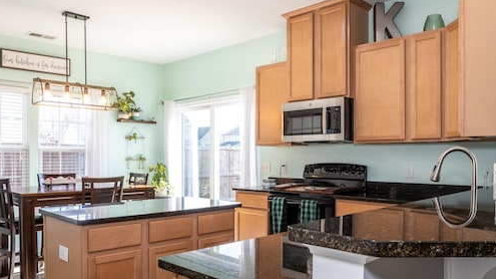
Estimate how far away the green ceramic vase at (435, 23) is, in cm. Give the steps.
Endpoints: (423, 24), (444, 24)
Real span ~ 17.3 cm
Span in the image = 444 - 423 = 21 px
Focal length ~ 400 px
Distance = focal length * real span / span in the image = 400 * 17.3 / 21 = 329.5 cm
